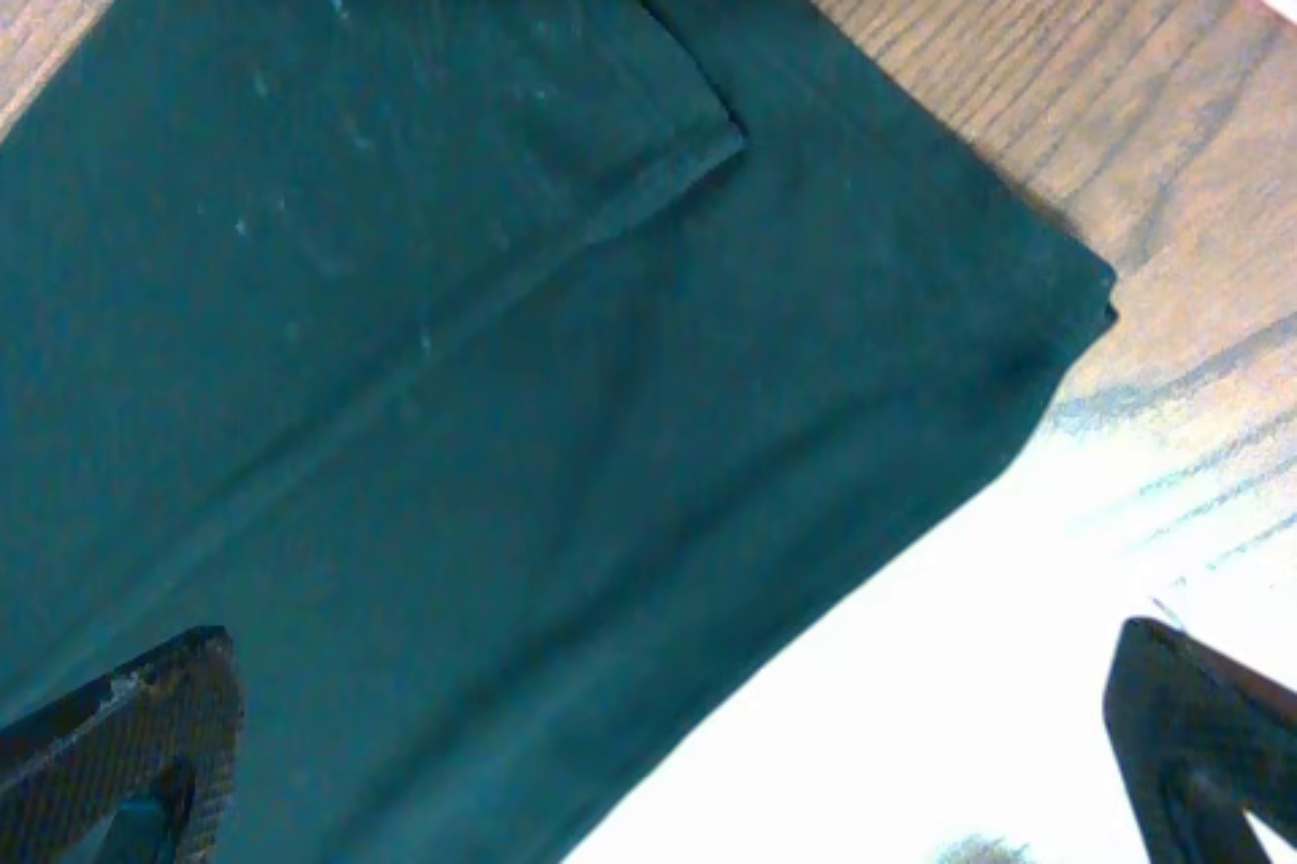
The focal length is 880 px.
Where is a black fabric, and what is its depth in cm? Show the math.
Pixel: (472, 320)
Opposite edges: (6, 138), (678, 736)
Size in the image = sqrt((678 - 6)**2 + (736 - 138)**2) = 900 px
True size ~ 29.1 cm
Depth = focal length * true size / size in the image = 880 * 29.1 / 900 = 28.5 cm
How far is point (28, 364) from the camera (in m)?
0.294
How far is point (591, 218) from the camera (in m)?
0.261
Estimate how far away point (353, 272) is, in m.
0.274
